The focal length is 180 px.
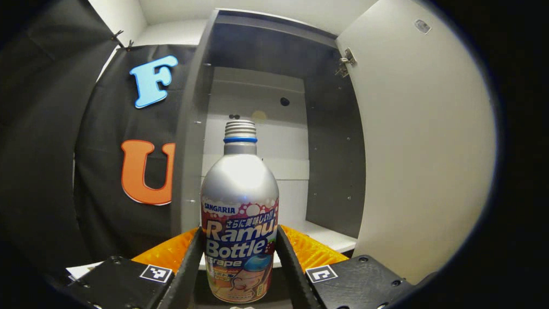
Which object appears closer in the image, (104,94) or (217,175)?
(217,175)

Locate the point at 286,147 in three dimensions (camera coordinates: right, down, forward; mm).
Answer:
(39, -24, 547)

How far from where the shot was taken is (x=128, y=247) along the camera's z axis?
0.405 m

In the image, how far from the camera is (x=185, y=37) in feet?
2.686

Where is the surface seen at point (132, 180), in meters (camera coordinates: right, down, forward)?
(-0.524, 0.119, 0.486)

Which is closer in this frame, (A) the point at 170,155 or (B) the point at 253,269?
(B) the point at 253,269

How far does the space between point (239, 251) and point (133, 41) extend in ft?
4.676

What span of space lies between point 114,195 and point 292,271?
71.8cm

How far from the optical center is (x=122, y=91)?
0.538 m

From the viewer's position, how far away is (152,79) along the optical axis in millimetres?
621

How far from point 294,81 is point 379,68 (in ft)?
1.330

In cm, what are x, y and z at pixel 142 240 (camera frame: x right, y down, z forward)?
(-48.0, 38.5, 43.8)

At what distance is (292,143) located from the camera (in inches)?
21.93

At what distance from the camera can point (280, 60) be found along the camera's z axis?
482 millimetres

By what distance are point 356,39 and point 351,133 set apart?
10.59 inches

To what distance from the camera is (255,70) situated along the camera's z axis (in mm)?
562

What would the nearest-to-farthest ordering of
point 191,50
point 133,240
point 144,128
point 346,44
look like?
point 346,44
point 133,240
point 144,128
point 191,50

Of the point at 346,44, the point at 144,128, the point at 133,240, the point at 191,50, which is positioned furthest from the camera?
the point at 191,50

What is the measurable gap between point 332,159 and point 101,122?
2.989 ft

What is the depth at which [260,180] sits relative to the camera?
0.352 feet

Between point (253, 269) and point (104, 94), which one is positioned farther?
point (104, 94)

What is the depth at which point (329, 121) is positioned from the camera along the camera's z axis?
46.5 cm

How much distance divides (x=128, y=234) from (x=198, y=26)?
1.574m
